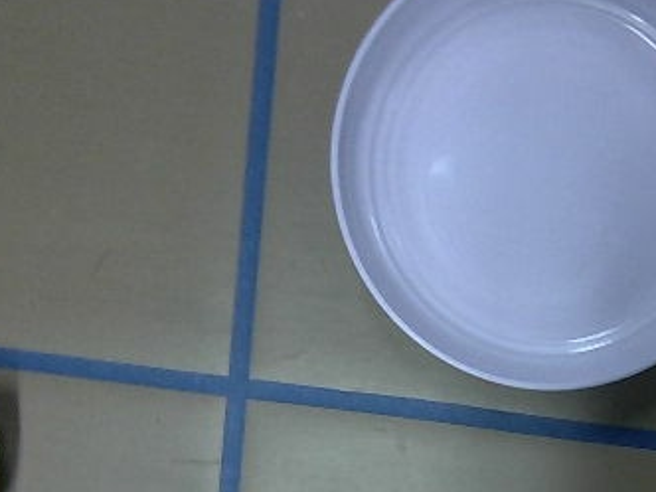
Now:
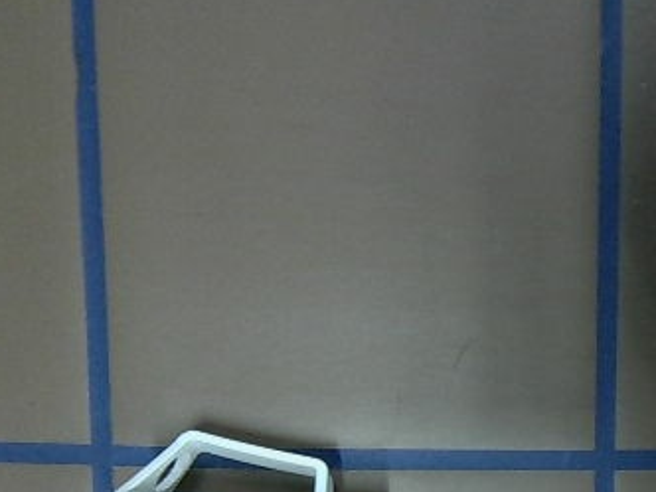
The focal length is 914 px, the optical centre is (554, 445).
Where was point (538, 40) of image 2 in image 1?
out of view
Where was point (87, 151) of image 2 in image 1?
out of view
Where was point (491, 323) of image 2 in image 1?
[131, 236]
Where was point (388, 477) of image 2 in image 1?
[18, 377]
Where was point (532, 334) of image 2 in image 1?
[172, 253]
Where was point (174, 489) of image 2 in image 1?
out of view
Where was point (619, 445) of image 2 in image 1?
[252, 374]
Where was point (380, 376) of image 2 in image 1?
[16, 275]
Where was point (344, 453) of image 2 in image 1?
out of view
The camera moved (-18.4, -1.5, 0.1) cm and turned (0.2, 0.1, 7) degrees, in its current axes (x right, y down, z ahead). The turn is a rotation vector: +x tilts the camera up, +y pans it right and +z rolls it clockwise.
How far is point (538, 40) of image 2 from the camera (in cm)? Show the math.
In image 1: out of view, so can't triangulate
Depth ~ 42.1 cm
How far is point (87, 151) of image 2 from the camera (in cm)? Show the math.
In image 1: out of view, so can't triangulate
Depth ~ 41.7 cm
